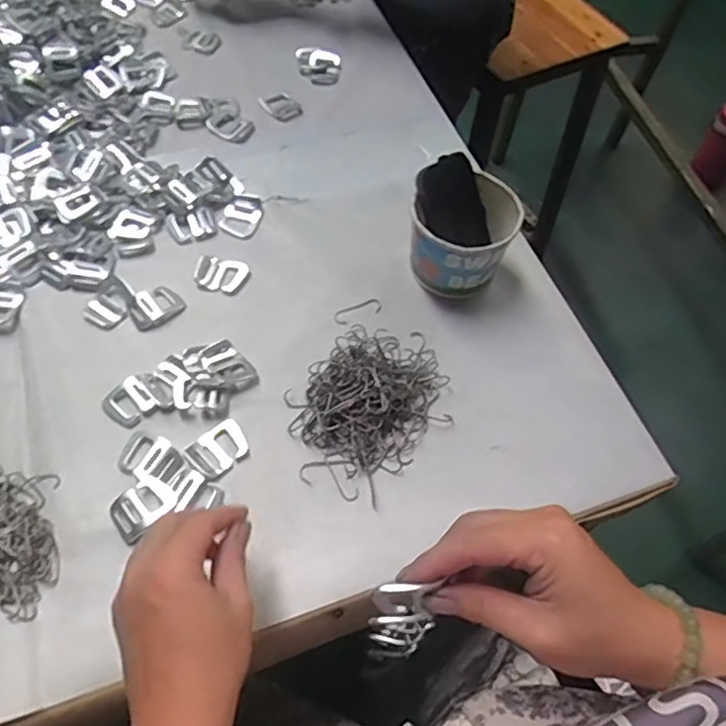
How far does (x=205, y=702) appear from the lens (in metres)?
0.297

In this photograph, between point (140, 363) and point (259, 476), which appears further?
point (140, 363)

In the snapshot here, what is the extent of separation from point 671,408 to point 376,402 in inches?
57.35

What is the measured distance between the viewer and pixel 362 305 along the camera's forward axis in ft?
1.827

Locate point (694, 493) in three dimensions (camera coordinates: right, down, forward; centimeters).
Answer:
(91.8, 36.0, 170.7)

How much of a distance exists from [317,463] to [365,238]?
24.1 centimetres

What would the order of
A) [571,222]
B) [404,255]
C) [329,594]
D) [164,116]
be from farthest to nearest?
[571,222] → [164,116] → [404,255] → [329,594]

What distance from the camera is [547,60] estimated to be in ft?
3.464

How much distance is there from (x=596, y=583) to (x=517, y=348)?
11.20 inches

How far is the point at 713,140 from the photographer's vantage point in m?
1.821

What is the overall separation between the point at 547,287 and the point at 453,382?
0.142 meters

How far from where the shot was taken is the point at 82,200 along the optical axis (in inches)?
22.83

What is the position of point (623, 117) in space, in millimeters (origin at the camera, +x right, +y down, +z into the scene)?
(697, -657, 1649)

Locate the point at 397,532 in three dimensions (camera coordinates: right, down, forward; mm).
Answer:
(25, 124, 451)

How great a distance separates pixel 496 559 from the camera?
11.56 inches

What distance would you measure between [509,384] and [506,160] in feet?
4.396

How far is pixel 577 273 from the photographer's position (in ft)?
5.751

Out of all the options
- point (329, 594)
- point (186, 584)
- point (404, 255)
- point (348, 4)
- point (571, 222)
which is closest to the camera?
point (186, 584)

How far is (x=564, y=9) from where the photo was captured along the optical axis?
43.19 inches

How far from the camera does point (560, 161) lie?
1.380 m

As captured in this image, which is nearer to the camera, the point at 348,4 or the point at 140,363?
the point at 140,363

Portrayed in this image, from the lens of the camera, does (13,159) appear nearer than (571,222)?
Yes

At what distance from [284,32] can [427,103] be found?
0.688ft
